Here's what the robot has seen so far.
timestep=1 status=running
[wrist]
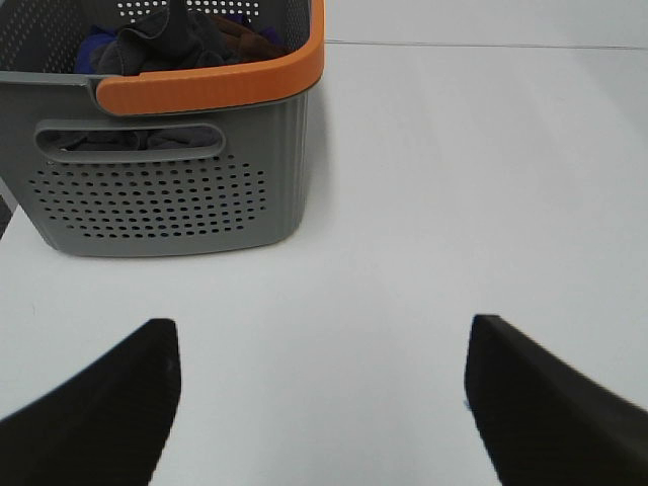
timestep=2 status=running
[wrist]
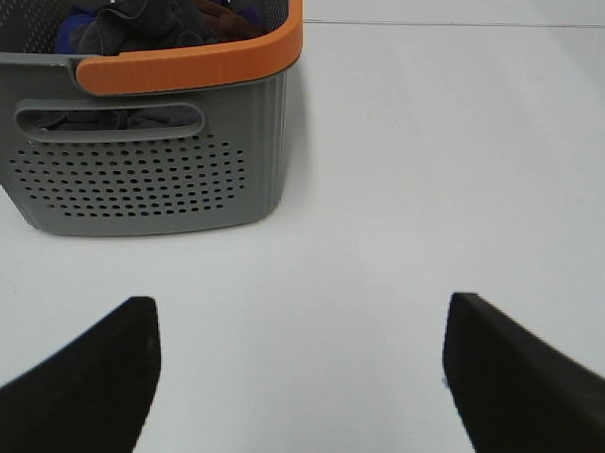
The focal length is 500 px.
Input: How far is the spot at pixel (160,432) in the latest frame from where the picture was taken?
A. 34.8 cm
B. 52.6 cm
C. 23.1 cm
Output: A
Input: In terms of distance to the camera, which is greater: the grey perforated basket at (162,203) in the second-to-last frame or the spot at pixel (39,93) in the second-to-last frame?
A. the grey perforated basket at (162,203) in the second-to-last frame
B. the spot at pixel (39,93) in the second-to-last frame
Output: A
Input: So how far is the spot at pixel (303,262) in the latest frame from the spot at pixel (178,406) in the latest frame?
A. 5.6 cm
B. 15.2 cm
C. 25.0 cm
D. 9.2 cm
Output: B
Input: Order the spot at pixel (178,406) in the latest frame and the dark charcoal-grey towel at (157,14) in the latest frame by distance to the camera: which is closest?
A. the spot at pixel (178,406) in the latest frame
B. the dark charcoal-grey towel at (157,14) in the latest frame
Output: A
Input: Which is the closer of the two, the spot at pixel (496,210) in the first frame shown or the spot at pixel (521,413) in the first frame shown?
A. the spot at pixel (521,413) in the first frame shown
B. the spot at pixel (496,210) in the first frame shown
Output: A
